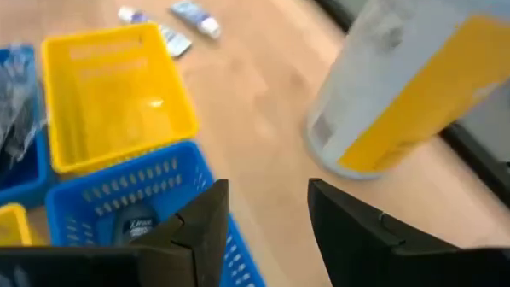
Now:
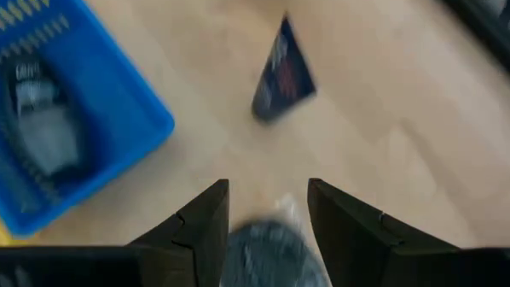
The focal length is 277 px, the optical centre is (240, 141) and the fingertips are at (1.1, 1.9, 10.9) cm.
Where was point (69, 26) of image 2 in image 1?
[180, 182]
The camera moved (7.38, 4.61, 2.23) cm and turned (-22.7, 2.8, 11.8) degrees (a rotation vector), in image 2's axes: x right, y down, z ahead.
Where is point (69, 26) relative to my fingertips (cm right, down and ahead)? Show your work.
In image 1: (180, 182)
Lens distortion: small
Without the rotation = (180, 182) rotated by (22.7, -2.8, -11.8) degrees = (163, 85)
Shift in x = 163 - 69 = 94 px
Pixels from centre = 163 - 240 = -77 px
Depth = (focal length · move right - pixels from centre · move ahead) / shift = (277 · 7.38 - (-77) · 2.23) / 94 = (2044.26 - (-171.71)) / 94 = 2215.97 / 94 = 23.6 cm
Right of the camera ≈ -14.9 cm
Down from the camera ≈ -9.9 cm
From the fingertips = (right, down, depth) - fingertips = (-14.9, -9.9, 23.6) - (1.1, 1.9, 10.9) = (-16.0, -11.8, 12.7) cm
Between the fingers? no
